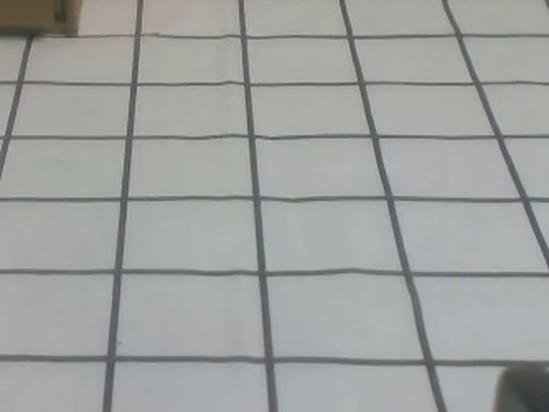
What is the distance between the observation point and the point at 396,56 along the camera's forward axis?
43.5cm

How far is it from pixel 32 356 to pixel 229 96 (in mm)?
156

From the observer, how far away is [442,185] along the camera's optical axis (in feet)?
1.196

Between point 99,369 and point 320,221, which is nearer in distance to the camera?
point 99,369

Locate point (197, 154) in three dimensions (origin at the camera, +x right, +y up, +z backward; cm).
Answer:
(-2.9, 2.0, -37.2)

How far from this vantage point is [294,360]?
0.964 ft

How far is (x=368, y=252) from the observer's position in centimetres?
33.3

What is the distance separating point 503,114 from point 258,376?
171 mm

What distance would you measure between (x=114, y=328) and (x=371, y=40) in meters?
0.203

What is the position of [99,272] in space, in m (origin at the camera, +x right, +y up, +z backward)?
(-0.056, -0.022, -0.318)

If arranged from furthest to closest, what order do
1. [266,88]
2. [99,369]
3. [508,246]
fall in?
[266,88] > [508,246] > [99,369]

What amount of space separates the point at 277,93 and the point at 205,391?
0.531 ft

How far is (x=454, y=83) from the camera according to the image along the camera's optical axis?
420 millimetres

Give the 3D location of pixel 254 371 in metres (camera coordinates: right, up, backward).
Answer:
(-0.006, -0.048, -0.289)

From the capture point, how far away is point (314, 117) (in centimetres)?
39.5

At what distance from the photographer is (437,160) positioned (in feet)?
1.234

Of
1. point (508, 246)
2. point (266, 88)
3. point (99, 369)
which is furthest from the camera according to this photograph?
point (266, 88)

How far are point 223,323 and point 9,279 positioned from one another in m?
0.071

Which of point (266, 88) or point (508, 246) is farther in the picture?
point (266, 88)

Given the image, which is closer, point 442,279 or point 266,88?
point 442,279

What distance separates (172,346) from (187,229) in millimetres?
55

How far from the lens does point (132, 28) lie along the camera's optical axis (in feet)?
1.459

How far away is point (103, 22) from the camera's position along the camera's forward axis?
0.448 m
